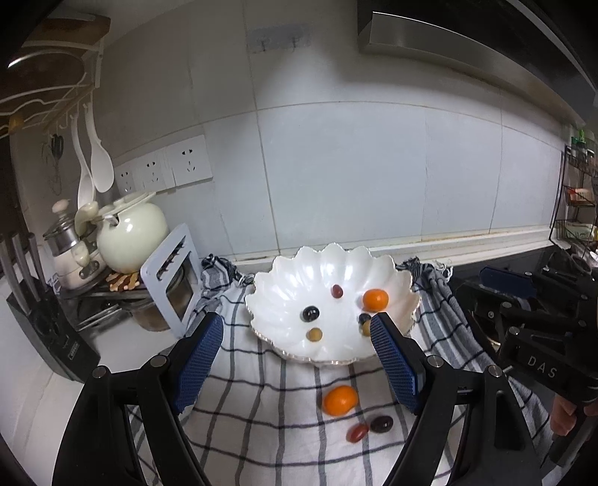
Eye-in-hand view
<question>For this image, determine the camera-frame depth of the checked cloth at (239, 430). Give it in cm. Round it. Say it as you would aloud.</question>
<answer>twenty-three centimetres</answer>
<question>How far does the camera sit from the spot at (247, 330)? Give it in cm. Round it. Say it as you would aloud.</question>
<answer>thirty-nine centimetres</answer>
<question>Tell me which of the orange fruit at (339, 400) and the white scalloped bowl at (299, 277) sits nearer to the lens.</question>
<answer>the orange fruit</answer>
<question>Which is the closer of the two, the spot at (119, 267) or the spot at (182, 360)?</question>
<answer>the spot at (182, 360)</answer>
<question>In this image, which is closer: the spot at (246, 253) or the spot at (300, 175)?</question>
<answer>the spot at (300, 175)</answer>
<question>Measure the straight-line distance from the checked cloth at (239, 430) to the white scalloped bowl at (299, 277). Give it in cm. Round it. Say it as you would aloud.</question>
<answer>thirty-one centimetres</answer>
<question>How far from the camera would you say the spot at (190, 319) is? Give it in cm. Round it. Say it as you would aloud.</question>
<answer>thirty-nine centimetres</answer>
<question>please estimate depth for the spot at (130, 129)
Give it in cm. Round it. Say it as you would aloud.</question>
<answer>thirty-four centimetres</answer>
